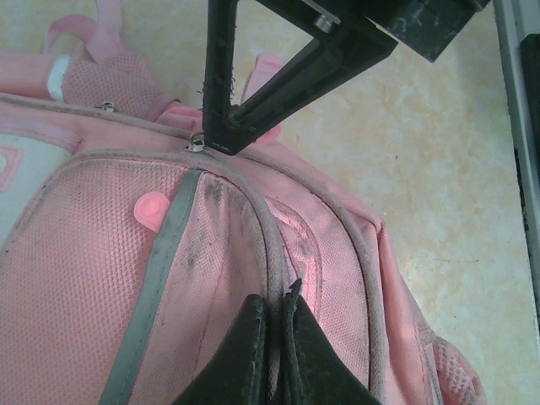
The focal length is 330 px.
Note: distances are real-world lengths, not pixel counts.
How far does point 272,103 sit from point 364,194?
17.9 cm

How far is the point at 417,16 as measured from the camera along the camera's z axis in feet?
0.243

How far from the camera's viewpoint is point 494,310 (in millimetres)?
247

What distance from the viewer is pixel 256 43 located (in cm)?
32.3

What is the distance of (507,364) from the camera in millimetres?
235

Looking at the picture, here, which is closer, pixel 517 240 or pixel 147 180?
pixel 147 180

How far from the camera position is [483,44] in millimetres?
338

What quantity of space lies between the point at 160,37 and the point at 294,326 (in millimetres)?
329

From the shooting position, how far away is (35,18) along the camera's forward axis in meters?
0.318

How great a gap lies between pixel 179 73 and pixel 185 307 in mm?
246

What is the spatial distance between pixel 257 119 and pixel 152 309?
8.2 centimetres

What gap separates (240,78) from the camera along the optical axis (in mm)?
307

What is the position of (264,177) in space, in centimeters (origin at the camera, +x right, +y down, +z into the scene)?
(-0.2, -1.2, 16.3)

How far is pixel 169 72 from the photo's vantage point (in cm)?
30.6

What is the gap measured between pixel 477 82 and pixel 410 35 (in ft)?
1.014

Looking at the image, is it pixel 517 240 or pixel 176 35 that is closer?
pixel 517 240

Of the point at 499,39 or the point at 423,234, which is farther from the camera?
the point at 499,39

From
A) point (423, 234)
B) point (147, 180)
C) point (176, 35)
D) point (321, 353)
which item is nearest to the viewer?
point (321, 353)

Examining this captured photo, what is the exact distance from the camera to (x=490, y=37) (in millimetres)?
342

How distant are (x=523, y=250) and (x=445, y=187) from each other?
0.077 meters

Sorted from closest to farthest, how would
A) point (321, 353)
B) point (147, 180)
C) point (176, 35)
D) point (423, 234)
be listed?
point (321, 353)
point (147, 180)
point (423, 234)
point (176, 35)

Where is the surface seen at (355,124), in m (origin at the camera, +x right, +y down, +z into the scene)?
(0.079, -0.070, 0.295)

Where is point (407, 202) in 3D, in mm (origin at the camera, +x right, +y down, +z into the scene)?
(116, 0, 272)
